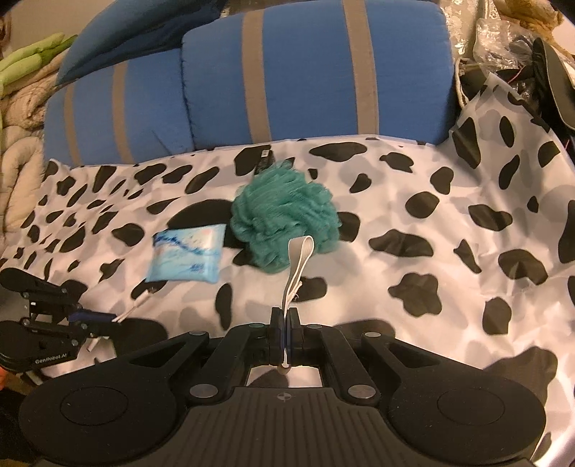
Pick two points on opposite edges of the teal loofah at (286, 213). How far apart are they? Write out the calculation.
Real size ~ 12.8 cm
Opposite edges: (235, 234), (331, 196)
Size in the image = sqrt((331 - 235)**2 + (234 - 196)**2) = 103 px
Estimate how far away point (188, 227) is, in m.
0.37
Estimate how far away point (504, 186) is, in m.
0.31
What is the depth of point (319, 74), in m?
0.43
